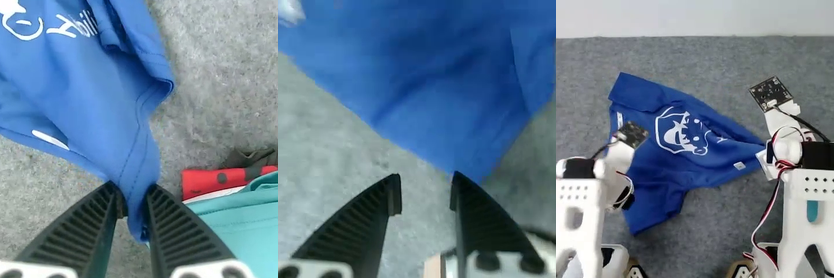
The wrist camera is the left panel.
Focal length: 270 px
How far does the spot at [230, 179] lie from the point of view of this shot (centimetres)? The depth is 23.0 centimeters.
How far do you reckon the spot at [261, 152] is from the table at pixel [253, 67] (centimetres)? That's roughly 7.9 centimeters.
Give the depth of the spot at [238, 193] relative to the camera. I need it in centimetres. Approximately 19.6 centimeters.
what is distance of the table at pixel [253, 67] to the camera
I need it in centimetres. It's 24.8 centimeters away.
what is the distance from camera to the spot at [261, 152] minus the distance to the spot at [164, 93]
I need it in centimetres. 4.1 centimeters more distance.
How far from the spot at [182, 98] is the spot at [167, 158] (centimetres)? The distance is about 5.6 centimeters.
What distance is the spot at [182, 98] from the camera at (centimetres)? Roughly 24.3 centimeters.
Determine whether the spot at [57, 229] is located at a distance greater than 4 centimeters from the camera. Yes
